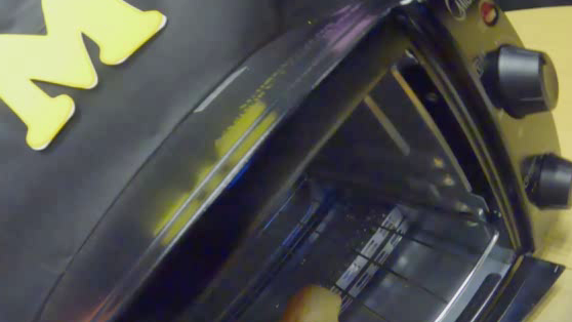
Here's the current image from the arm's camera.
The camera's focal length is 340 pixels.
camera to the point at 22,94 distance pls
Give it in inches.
~17.9 in
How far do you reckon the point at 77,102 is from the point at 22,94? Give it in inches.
~4.9 in
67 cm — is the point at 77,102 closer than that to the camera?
Yes
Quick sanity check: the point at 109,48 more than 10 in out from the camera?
Yes
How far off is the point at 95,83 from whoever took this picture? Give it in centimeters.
~51.5 cm
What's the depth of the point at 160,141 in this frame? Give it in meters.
~0.558 m
